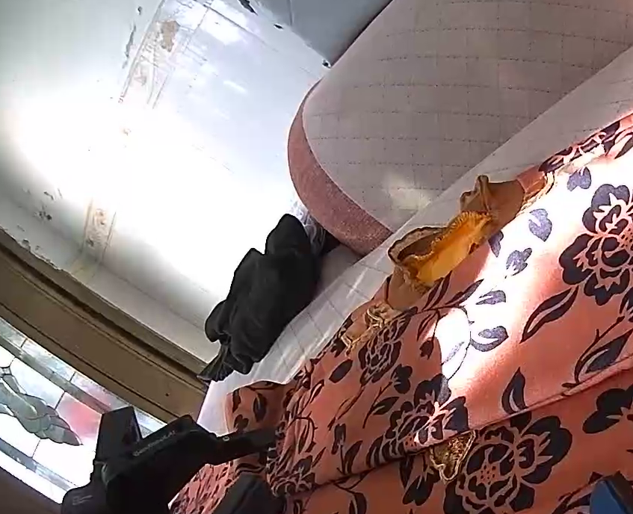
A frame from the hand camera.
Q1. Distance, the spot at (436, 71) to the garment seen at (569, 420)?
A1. 43.9 centimeters.

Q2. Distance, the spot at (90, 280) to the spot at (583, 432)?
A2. 146.3 centimeters.

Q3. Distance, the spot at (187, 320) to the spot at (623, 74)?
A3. 137.8 centimeters.

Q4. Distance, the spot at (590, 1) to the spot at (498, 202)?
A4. 27.3 centimeters.

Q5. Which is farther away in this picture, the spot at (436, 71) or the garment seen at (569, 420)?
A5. The spot at (436, 71).

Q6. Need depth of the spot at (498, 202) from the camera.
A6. 33.9 centimeters.

